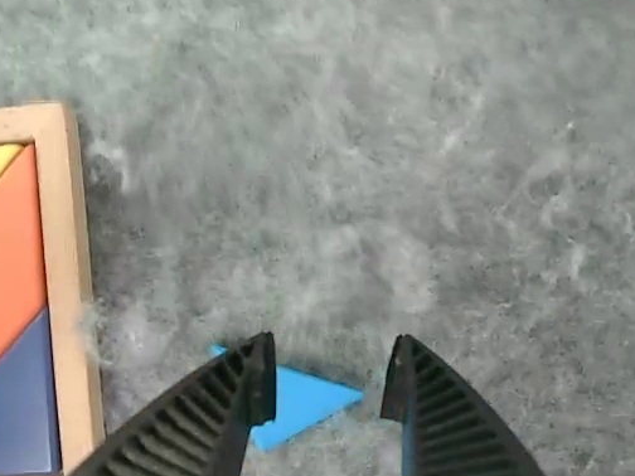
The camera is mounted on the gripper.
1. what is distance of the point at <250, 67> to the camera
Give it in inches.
7.0 inches, roughly.
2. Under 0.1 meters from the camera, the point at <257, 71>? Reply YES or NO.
NO
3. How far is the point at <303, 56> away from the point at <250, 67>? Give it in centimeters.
The distance is about 1.7 centimeters.
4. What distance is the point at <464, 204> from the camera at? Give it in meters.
Roughly 0.172 meters.
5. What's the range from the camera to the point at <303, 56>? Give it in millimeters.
Close to 177 millimeters.
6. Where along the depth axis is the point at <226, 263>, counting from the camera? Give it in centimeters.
The point at <226, 263> sits about 17.3 centimeters away.
